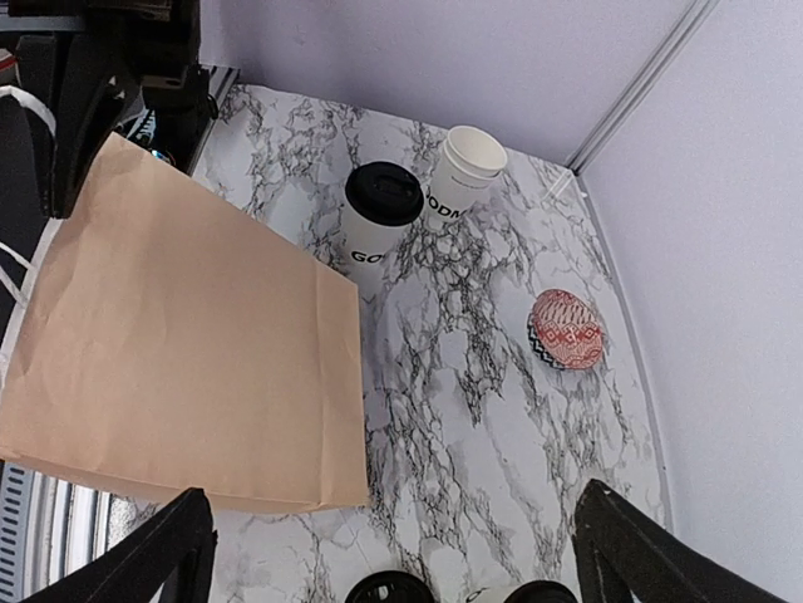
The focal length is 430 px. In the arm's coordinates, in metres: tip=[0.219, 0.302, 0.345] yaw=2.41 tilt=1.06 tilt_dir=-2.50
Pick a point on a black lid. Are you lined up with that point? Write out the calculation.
Black lid: at (383, 191)
Spot straight below the gripper: (278, 535)
Error right in the picture ≈ 0.064 m
Error up in the picture ≈ 0.339 m
Picture right, in the arm's axes = (cos(yaw), sin(yaw)) = (cos(2.41), sin(2.41)) = (-0.744, 0.668)
Picture up, in the arm's axes = (-sin(yaw), cos(yaw)) = (-0.668, -0.744)
Move = error right × picture right + error up × picture up = 0.064 × (-0.744, 0.668) + 0.339 × (-0.668, -0.744) = (-0.274, -0.209) m
New position = tip + move = (0.219, 0.302) + (-0.274, -0.209) = (-0.055, 0.093) m
Length of the move = √((-0.274)² + (-0.209)²) = 0.345 m
Lined up (within 0.02 m)? 0.345 ≥ 0.02, so no
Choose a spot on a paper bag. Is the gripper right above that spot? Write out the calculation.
Paper bag: at (185, 357)
Spot straight below the gripper: (278, 535)
Error right in the picture ≈ -0.079 m
Error up in the picture ≈ 0.089 m
Picture right, in the arm's axes = (cos(yaw), sin(yaw)) = (cos(2.41), sin(2.41)) = (-0.744, 0.668)
Picture up, in the arm's axes = (-sin(yaw), cos(yaw)) = (-0.668, -0.744)
Move = error right × picture right + error up × picture up = -0.079 × (-0.744, 0.668) + 0.089 × (-0.668, -0.744) = (-0.001, -0.119) m
New position = tip + move = (0.219, 0.302) + (-0.001, -0.119) = (0.218, 0.183) m
Length of the move = √((-0.001)² + (-0.119)²) = 0.119 m
Lined up (within 0.02 m)? 0.119 ≥ 0.02, so no
